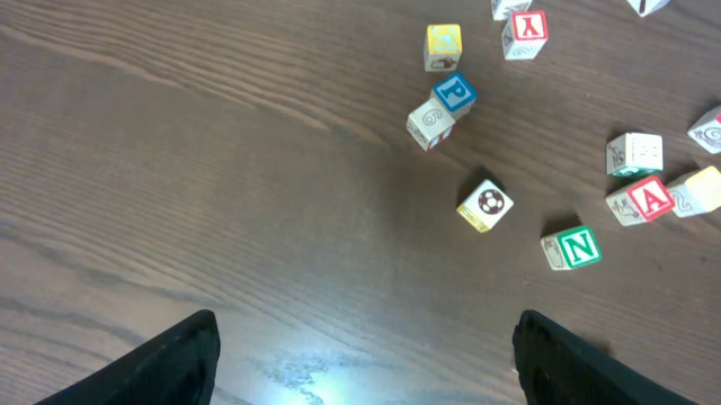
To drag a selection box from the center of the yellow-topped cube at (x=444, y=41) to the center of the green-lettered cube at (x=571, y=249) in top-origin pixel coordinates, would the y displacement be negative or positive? positive
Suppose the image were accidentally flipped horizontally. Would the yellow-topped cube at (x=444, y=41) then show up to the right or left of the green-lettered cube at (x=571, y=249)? right
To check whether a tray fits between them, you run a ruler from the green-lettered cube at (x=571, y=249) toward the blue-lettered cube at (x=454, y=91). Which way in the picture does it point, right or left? left
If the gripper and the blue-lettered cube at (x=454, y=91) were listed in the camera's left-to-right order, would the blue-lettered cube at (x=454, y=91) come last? yes
